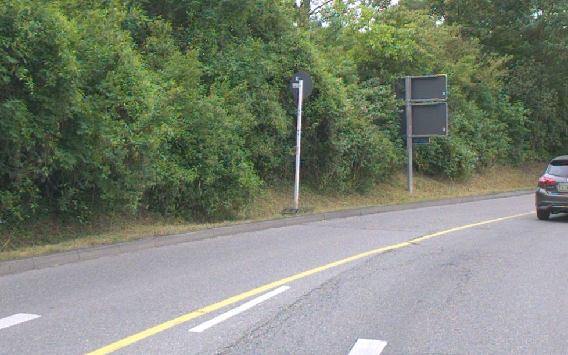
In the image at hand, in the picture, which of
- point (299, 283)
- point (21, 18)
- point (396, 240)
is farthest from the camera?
point (396, 240)

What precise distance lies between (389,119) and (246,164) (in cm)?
1116

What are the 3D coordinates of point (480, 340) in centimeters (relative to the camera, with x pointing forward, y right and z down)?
(798, 167, 133)

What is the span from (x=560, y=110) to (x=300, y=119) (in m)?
25.8

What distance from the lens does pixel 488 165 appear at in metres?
37.6

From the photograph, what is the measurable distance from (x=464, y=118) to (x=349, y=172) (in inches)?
404

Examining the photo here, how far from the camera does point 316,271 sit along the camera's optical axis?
1195 cm

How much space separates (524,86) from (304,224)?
23486 millimetres

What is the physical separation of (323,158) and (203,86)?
271 inches

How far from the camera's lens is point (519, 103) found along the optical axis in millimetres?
39794

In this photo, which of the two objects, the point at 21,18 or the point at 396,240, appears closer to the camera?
the point at 21,18

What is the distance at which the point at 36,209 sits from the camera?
48.8 feet

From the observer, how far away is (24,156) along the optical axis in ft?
42.8

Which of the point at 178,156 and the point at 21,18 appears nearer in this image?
the point at 21,18

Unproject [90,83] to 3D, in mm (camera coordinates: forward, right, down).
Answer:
(16014, -3283, -1516)

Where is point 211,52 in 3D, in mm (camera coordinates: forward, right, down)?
(21143, -1623, -2687)

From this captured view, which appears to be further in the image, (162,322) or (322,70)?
(322,70)

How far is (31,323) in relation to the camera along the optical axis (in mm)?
8152

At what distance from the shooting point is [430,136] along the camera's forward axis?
1263 inches

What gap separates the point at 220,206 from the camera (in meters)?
18.9

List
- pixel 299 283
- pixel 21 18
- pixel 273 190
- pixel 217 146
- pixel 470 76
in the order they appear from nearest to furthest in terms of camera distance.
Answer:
pixel 299 283 → pixel 21 18 → pixel 217 146 → pixel 273 190 → pixel 470 76

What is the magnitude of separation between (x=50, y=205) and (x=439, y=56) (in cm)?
2558

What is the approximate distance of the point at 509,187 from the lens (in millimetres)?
32716
